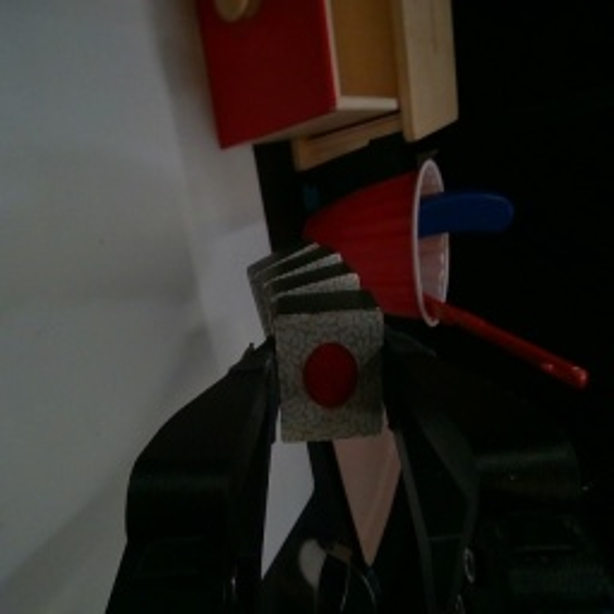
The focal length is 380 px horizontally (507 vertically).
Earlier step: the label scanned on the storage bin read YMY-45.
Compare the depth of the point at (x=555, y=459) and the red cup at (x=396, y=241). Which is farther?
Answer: the red cup at (x=396, y=241)
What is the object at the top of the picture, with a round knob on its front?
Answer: It is a small wooden drawer box with a red front.
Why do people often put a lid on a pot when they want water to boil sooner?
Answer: A lid traps heat and steam, so the water warms up faster.
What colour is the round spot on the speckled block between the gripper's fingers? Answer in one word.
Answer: Red
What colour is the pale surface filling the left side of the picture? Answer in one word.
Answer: White
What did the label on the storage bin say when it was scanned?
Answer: It said YMY-45.
